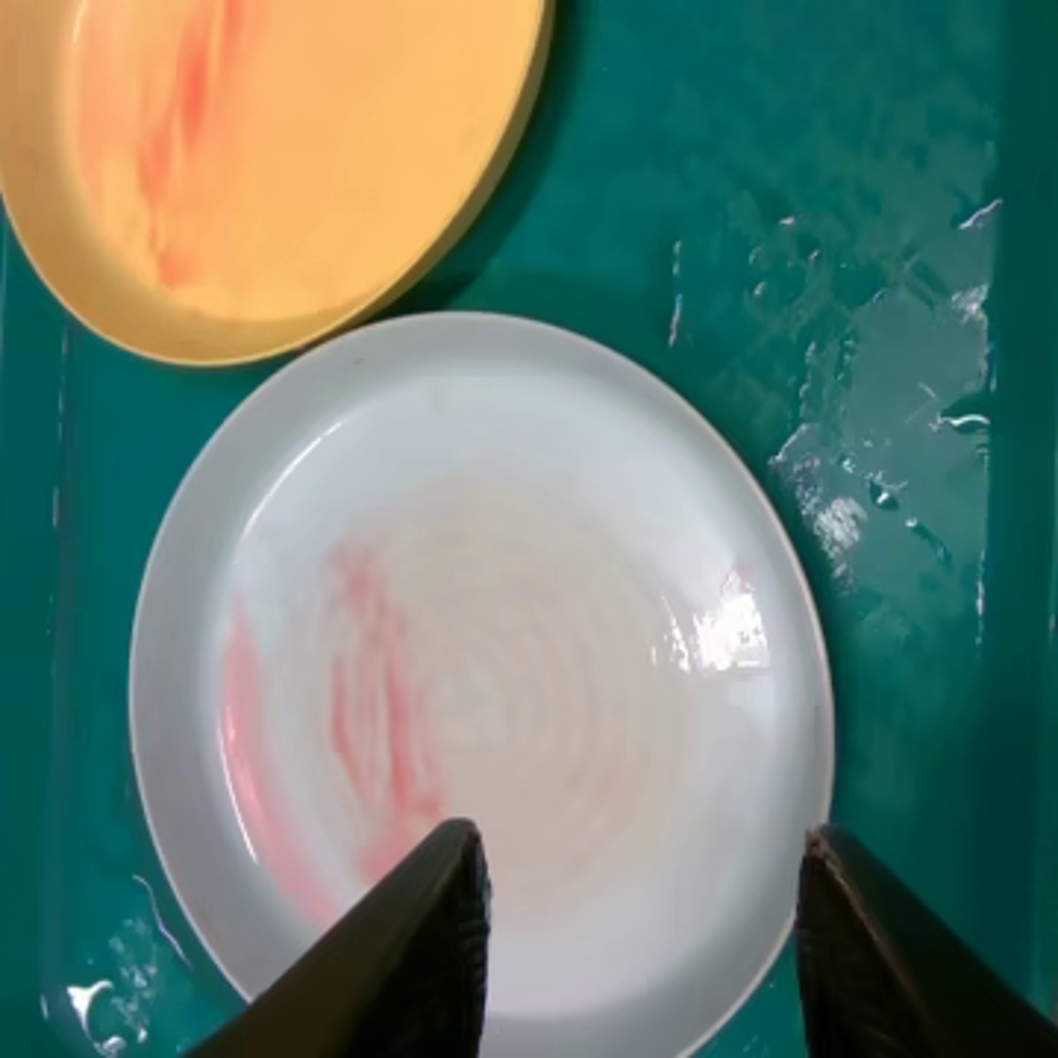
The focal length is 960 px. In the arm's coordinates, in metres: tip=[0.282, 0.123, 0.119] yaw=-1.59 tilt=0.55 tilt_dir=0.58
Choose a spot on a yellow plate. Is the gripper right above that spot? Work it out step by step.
Yellow plate: at (257, 145)
Spot straight below the gripper: (815, 697)
Error right in the picture ≈ -0.157 m
Error up in the picture ≈ 0.143 m
Picture right, in the arm's axes = (cos(yaw), sin(yaw)) = (cos(-1.59), sin(-1.59)) = (-0.019, -1.000)
Picture up, in the arm's axes = (-sin(yaw), cos(yaw)) = (1.000, -0.019)
Move = error right × picture right + error up × picture up = -0.157 × (-0.019, -1.000) + 0.143 × (1.000, -0.019) = (0.146, 0.154) m
Target = tip + move = (0.282, 0.123) + (0.146, 0.154) = (0.428, 0.277) m
Distance to move = √(0.146² + 0.154²) = 0.212 m
Lined up (within 0.02 m)? 0.212 ≥ 0.02, so no
